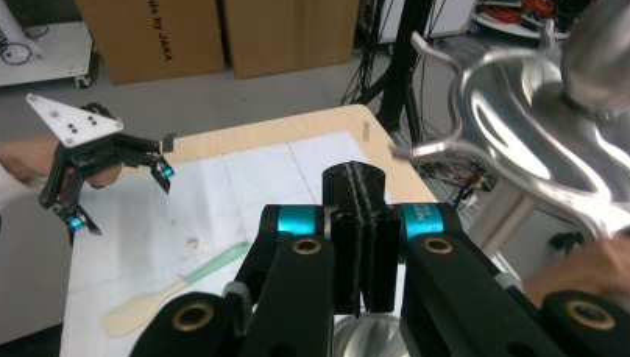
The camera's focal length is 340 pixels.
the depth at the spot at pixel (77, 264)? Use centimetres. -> 48.4 centimetres
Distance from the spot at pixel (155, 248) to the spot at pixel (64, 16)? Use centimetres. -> 251.1 centimetres
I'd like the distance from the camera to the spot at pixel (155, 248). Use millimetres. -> 506 millimetres
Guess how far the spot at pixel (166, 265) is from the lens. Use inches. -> 19.3 inches
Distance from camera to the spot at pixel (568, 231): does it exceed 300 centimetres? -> nope
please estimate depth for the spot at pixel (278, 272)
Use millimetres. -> 63 millimetres
